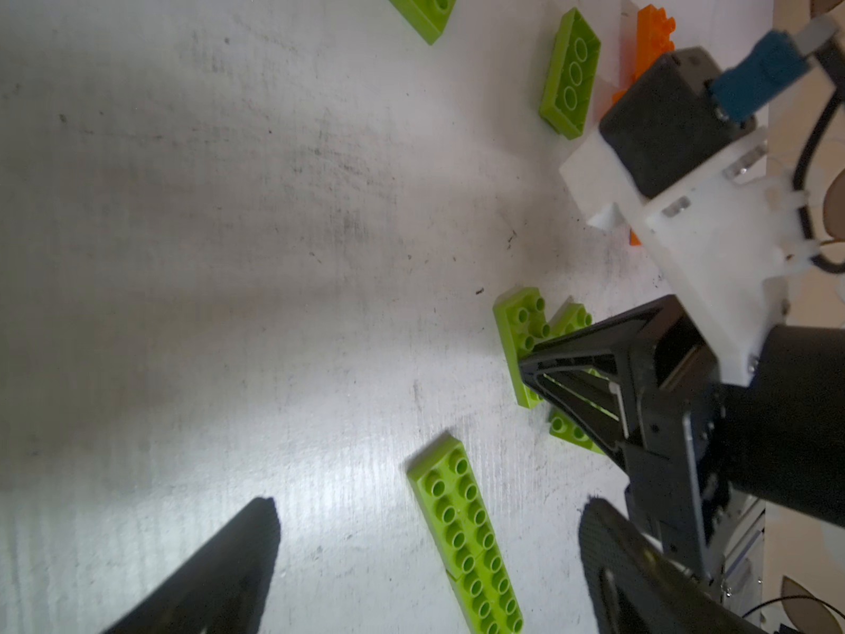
(1) how far from the green brick seen at (578,45) are the gripper tips right now
(in meters) Number only.
Solution: 0.265
